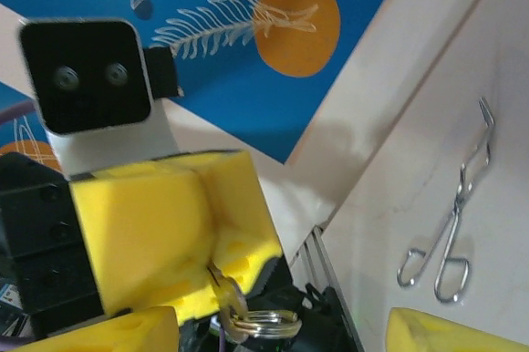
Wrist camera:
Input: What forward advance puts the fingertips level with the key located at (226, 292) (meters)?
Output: 0.011 meters
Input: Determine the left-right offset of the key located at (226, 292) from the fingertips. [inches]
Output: 0.6 inches left
